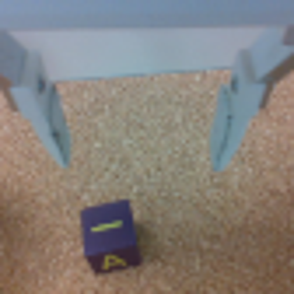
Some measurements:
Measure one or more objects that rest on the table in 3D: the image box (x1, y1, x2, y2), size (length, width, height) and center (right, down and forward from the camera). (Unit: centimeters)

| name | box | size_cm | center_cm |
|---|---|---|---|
| dark purple cube | [80, 200, 140, 273] | [3.5, 3.5, 3.5] | [-2.4, 6.4, 25.7] |

